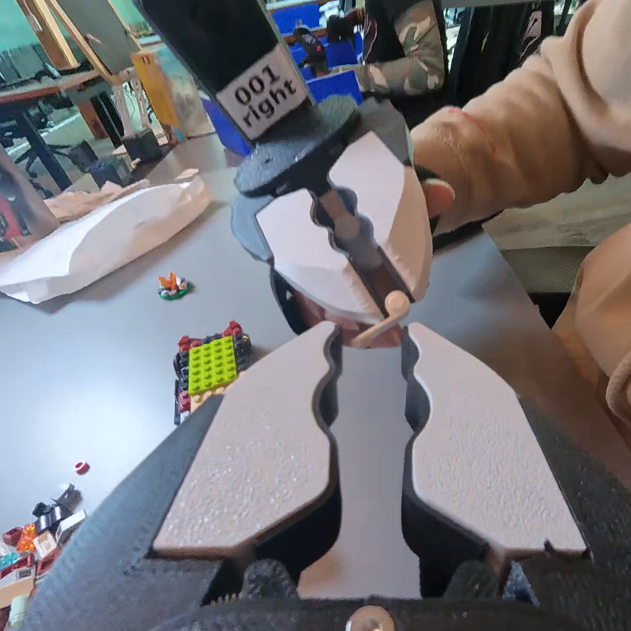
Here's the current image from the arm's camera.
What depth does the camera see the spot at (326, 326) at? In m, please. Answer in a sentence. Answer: In camera coordinates, the spot at (326, 326) has a depth of 0.124 m.
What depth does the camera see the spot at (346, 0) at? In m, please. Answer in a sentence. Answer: In camera coordinates, the spot at (346, 0) has a depth of 1.388 m.
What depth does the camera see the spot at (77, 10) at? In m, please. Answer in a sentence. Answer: In camera coordinates, the spot at (77, 10) has a depth of 1.074 m.
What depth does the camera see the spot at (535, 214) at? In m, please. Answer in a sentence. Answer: In camera coordinates, the spot at (535, 214) has a depth of 1.747 m.
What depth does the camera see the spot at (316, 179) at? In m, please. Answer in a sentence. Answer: In camera coordinates, the spot at (316, 179) has a depth of 0.206 m.
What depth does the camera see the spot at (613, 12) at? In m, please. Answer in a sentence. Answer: In camera coordinates, the spot at (613, 12) has a depth of 0.261 m.
